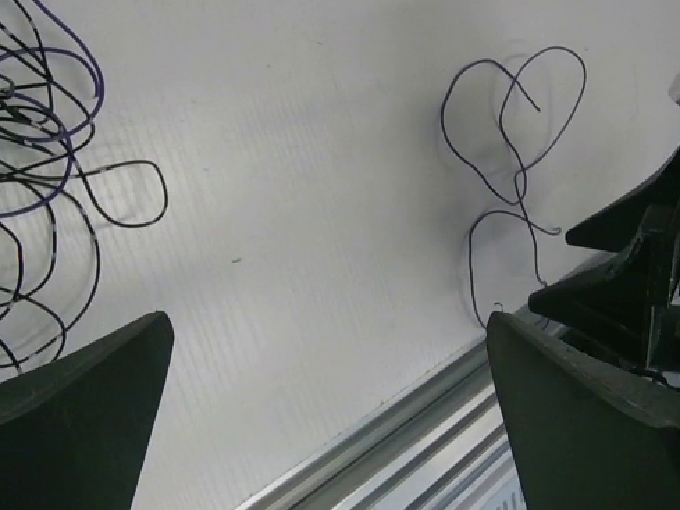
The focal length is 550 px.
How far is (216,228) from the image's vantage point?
27.9 cm

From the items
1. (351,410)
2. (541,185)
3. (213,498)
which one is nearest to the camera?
(213,498)

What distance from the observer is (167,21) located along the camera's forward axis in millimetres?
259

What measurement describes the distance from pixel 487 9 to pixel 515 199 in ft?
0.46

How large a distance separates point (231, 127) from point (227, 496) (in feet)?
0.64

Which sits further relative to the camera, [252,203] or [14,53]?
[252,203]

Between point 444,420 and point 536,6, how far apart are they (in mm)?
328

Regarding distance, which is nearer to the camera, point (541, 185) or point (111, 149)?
point (111, 149)

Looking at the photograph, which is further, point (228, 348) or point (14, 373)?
point (228, 348)

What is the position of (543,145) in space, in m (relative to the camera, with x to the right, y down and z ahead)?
(0.163, -0.089, 0.453)

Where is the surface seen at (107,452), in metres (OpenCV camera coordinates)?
(-0.047, 0.040, 0.108)

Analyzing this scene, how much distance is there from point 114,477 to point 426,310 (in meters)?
0.28

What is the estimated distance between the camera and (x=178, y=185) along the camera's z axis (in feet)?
0.87

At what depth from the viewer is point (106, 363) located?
10.7cm

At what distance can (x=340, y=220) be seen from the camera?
1.073ft

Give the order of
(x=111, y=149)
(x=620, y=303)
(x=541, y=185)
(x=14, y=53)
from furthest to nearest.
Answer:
(x=541, y=185)
(x=620, y=303)
(x=111, y=149)
(x=14, y=53)

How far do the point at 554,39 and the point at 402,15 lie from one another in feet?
0.57

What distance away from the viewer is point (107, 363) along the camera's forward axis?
108 millimetres

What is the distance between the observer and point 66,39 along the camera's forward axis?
23.2 cm

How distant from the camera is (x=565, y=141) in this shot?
1.552 ft

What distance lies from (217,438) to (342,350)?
0.09 meters

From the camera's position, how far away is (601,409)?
88 mm

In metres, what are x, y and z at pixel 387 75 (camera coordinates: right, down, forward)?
(0.027, -0.111, 0.343)
